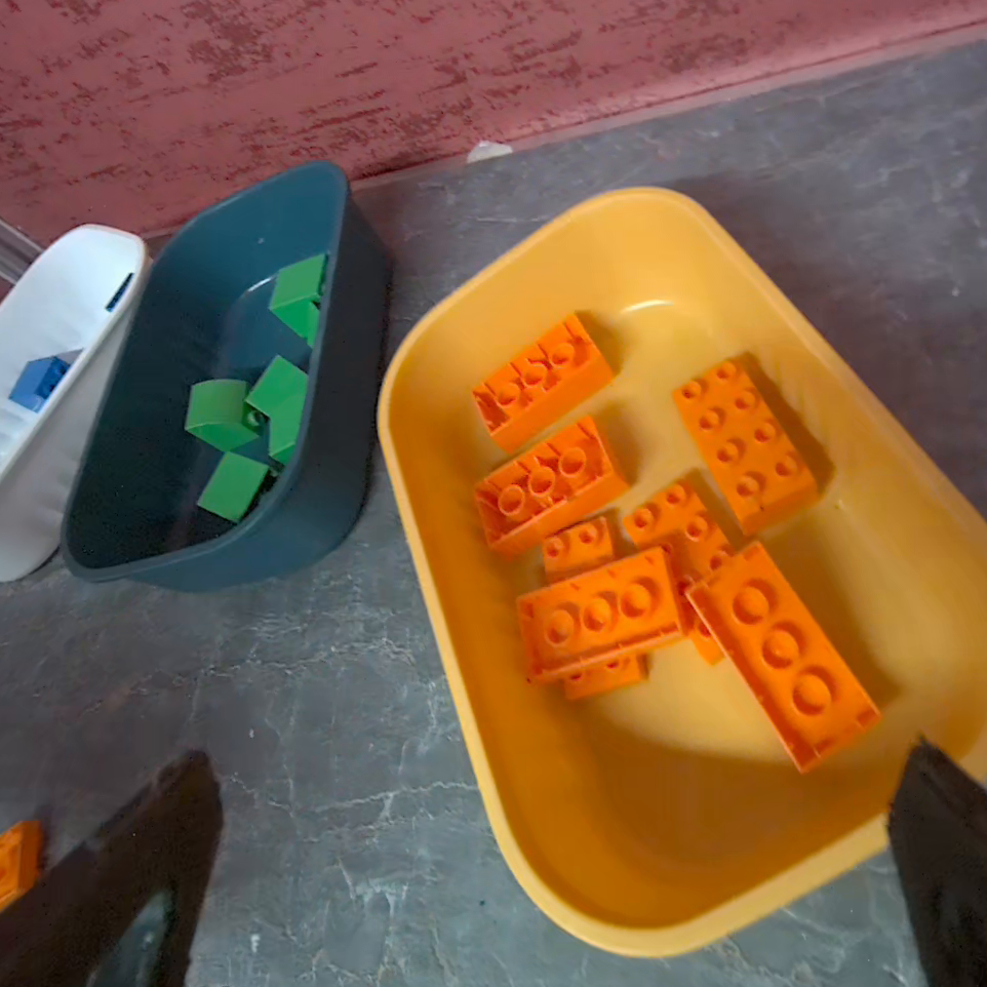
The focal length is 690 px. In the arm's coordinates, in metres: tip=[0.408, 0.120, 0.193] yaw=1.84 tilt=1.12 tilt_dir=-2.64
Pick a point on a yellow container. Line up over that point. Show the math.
Yellow container: pixel (664, 826)
Going straight down, the gripper lands at: (760, 853)
Error right in the image ≈ -0.037 m
Error up in the image ≈ 0.010 m
Image right, in the arm's axes = (cos(yaw), sin(yaw)) = (cos(1.84), sin(1.84)) = (-0.266, 0.964)
Image up, in the arm's axes = (-sin(yaw), cos(yaw)) = (-0.964, -0.266)
Move = error right × image right + error up × image up = -0.037 × (-0.266, 0.964) + 0.010 × (-0.964, -0.266) = (0.000, -0.038) m
Goal = tip + move = (0.408, 0.120) + (0.000, -0.038) = (0.408, 0.082) m
Distance to move = √(0.000² + (-0.038)²) = 0.038 m
Lined up before moving (within 0.02 m)? 0.038 ≥ 0.02, so no
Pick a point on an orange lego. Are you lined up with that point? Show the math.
Orange lego: pixel (821, 711)
Going straight down, the gripper lands at: (760, 853)
Error right in the image ≈ 0.025 m
Error up in the image ≈ 0.037 m
Image right, in the arm's axes = (cos(yaw), sin(yaw)) = (cos(1.84), sin(1.84)) = (-0.266, 0.964)
Image up, in the arm's axes = (-sin(yaw), cos(yaw)) = (-0.964, -0.266)
Move = error right × image right + error up × image up = 0.025 × (-0.266, 0.964) + 0.037 × (-0.964, -0.266) = (-0.042, 0.014) m
Goal = tip + move = (0.408, 0.120) + (-0.042, 0.014) = (0.366, 0.134) m
Distance to move = √((-0.042)² + 0.014²) = 0.044 m
Lined up (within 0.02 m)? 0.044 ≥ 0.02, so no
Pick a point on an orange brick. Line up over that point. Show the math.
Orange brick: pixel (561, 369)
Going straight down, the gripper lands at: (760, 853)
Error right in the image ≈ -0.059 m
Error up in the image ≈ 0.186 m
Image right, in the arm's axes = (cos(yaw), sin(yaw)) = (cos(1.84), sin(1.84)) = (-0.266, 0.964)
Image up, in the arm's axes = (-sin(yaw), cos(yaw)) = (-0.964, -0.266)
Move = error right × image right + error up × image up = -0.059 × (-0.266, 0.964) + 0.186 × (-0.964, -0.266) = (-0.164, -0.106) m
Goal = tip + move = (0.408, 0.120) + (-0.164, -0.106) = (0.244, 0.014) m
Distance to move = √((-0.164)² + (-0.106)²) = 0.195 m
Lined up before moving (within 0.02 m)? 0.195 ≥ 0.02, so no
